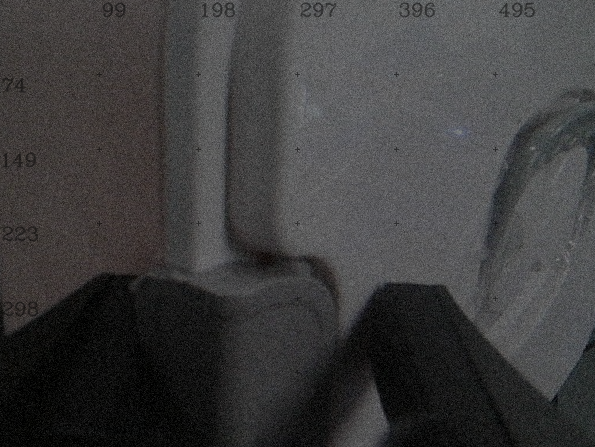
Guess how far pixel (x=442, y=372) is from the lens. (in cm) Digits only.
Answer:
8.8
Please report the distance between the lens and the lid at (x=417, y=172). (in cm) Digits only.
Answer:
12.1
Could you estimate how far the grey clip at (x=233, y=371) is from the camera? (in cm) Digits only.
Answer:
8.7
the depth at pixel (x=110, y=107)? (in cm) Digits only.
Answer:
9.1
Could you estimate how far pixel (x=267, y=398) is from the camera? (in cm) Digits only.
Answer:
9.5
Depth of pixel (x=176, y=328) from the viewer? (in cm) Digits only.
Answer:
8.9
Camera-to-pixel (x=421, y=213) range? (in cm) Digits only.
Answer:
12.6
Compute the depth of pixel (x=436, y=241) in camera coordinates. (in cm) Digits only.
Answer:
13.6
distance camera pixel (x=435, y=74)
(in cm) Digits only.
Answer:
11.4
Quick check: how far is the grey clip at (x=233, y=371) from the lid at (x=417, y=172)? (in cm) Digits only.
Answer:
5.8
